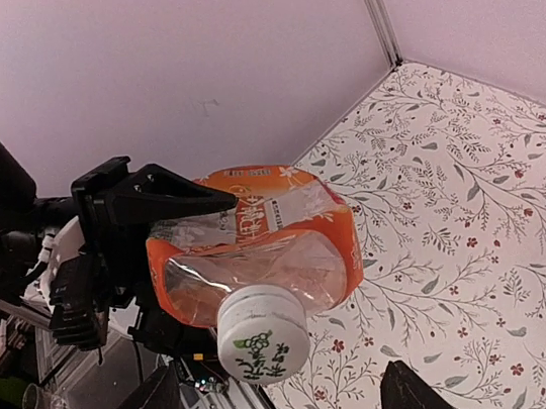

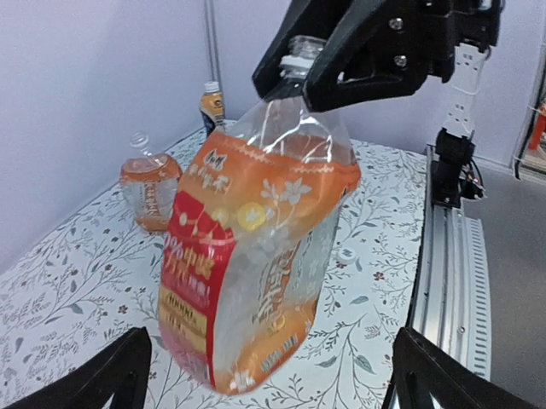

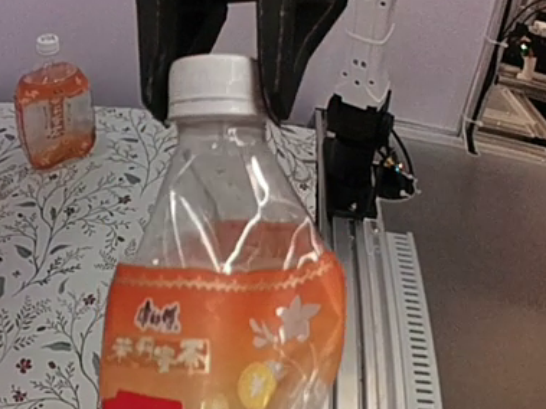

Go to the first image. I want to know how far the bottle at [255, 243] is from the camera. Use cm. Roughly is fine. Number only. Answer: 16
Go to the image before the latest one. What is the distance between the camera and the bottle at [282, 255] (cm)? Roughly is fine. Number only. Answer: 12
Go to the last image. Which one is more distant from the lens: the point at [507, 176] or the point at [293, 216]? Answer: point at [507, 176]
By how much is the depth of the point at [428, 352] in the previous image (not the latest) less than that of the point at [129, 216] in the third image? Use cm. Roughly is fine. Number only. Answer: 54
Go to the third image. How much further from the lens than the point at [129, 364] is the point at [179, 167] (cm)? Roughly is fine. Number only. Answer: 3
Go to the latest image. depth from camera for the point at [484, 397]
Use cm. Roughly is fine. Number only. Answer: 45
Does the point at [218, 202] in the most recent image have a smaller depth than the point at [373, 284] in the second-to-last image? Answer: yes
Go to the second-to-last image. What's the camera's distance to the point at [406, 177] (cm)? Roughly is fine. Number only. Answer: 64
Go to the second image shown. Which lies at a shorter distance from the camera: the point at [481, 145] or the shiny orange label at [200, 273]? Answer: shiny orange label at [200, 273]
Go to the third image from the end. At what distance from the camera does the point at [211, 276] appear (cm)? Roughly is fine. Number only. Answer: 14
